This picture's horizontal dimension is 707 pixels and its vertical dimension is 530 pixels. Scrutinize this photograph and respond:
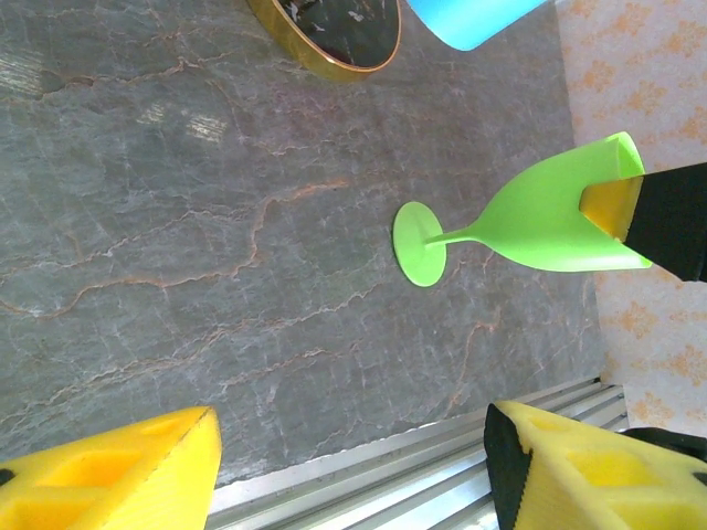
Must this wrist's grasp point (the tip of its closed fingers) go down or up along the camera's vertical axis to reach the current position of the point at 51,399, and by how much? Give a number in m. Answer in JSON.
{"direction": "down", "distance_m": 0.023}

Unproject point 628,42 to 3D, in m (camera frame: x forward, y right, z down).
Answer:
(0.726, 0.472, -0.377)

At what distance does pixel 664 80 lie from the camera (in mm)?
688

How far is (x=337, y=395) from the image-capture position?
296 millimetres

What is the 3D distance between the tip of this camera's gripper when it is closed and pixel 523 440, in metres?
0.035

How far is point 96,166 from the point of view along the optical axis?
213 millimetres

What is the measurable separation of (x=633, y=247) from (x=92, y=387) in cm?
27.3

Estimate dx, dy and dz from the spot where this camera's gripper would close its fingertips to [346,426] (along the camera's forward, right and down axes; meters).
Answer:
(0.204, -0.002, 0.076)

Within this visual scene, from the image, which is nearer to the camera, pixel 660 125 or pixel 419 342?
pixel 419 342

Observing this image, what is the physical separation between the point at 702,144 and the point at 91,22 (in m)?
0.794

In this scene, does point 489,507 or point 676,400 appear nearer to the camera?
point 489,507

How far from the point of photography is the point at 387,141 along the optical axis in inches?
14.70

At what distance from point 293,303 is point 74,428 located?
13.4 centimetres

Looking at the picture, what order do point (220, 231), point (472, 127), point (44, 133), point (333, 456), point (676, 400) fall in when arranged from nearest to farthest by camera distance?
point (44, 133) → point (220, 231) → point (333, 456) → point (472, 127) → point (676, 400)

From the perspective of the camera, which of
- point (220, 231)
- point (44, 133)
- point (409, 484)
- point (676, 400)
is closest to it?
point (44, 133)

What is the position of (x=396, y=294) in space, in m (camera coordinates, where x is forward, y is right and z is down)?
(0.352, 0.039, 0.023)

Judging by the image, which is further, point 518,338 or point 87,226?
point 518,338

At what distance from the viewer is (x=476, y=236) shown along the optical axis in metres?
0.332

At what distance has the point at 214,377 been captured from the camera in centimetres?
23.9

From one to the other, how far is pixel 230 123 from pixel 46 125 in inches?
3.88

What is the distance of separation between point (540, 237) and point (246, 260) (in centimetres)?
18.5

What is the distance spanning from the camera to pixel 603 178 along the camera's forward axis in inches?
9.46

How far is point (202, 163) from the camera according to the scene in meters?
0.252

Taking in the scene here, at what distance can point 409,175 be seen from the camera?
0.388 meters

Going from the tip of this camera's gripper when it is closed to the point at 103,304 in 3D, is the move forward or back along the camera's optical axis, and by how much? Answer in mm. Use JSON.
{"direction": "forward", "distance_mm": 113}

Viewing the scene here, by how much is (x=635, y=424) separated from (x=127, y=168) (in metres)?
0.808

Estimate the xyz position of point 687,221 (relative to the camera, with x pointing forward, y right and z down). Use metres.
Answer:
(0.204, 0.161, -0.021)
